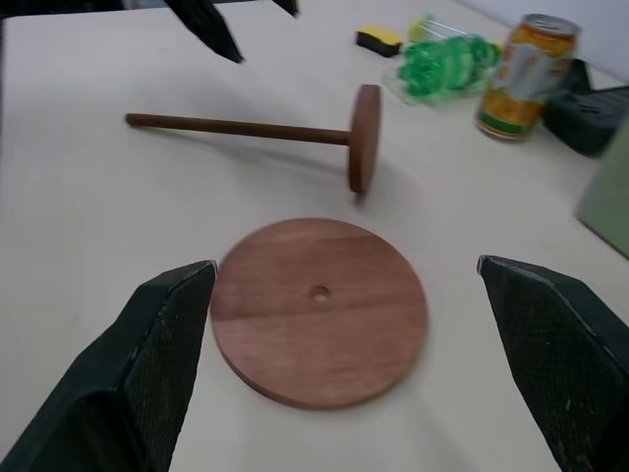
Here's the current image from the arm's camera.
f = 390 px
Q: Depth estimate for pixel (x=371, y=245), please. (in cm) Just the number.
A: 29.0
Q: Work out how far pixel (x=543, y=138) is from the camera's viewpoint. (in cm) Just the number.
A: 44.9
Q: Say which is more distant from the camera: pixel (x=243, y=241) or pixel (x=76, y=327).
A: pixel (x=243, y=241)
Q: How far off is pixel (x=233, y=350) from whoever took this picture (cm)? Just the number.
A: 22.5
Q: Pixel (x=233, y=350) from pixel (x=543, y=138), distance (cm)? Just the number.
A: 42.6
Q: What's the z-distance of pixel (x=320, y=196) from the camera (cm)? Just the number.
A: 33.9
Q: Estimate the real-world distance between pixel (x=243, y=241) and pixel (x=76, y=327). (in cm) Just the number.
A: 11.8
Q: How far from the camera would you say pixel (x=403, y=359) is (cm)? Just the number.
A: 23.1
